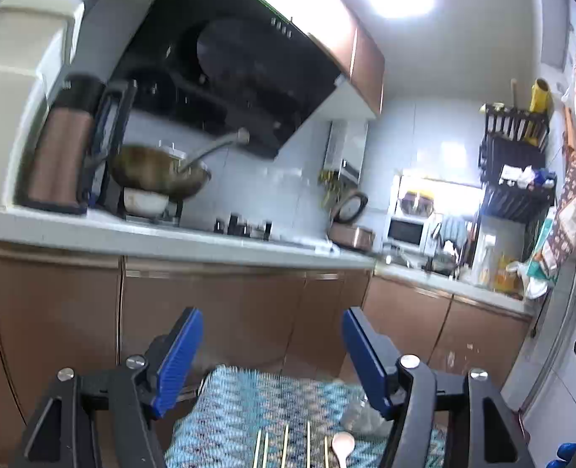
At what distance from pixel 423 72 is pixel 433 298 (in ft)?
5.033

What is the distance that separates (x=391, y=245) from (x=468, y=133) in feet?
3.667

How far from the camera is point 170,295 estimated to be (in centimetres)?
45.8

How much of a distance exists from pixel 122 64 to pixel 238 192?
0.808m

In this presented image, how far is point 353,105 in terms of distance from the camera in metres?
1.330

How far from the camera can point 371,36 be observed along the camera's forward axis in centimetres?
121.3

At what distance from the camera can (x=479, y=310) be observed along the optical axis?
89.8 cm

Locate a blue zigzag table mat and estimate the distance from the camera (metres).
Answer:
(230,417), 0.420 metres

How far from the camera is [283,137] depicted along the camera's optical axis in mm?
1209

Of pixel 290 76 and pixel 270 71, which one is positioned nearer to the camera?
pixel 270 71

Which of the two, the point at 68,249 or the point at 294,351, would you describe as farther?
the point at 294,351

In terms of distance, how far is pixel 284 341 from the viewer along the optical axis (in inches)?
31.41

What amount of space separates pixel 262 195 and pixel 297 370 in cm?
88.7

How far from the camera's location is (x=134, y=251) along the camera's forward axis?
38.4cm

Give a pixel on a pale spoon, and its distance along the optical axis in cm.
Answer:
(343, 458), 33.9 cm

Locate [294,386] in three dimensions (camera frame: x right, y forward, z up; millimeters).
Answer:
(21, 587, -394)

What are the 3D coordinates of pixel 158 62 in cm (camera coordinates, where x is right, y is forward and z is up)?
(-41.7, 63.4, 57.5)

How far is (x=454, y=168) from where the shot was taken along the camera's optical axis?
1534 mm

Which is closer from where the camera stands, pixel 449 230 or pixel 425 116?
pixel 449 230
